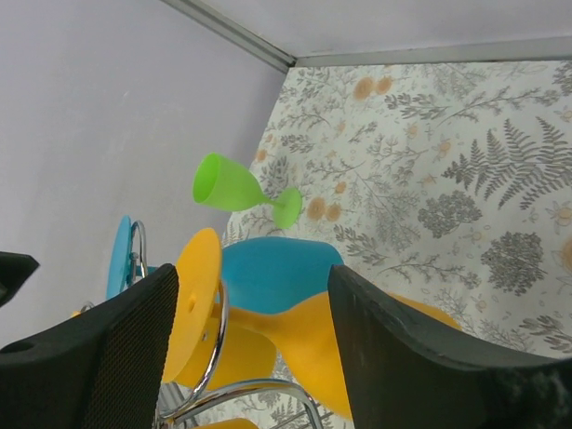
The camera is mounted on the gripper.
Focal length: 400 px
Prompt: In the actual world, the point at [54, 224] is how far from the point at [136, 31] (m)?
Response: approximately 0.380 m

Prompt: Farther one, the point at [402, 95] or the point at [458, 122]?
Response: the point at [402, 95]

Prompt: How far away from the viewer does the point at [250, 306] sit (m)?
Response: approximately 0.286 m

Prompt: What depth would a depth sensor at the camera report for the point at [400, 378] (m)?
Response: approximately 0.076 m

Prompt: How much distance separates the camera from the point at [54, 224] (m)?
Response: approximately 0.708 m

Prompt: Compute the depth of the point at [565, 15] in camera coordinates. Answer in m.
Response: approximately 0.411 m

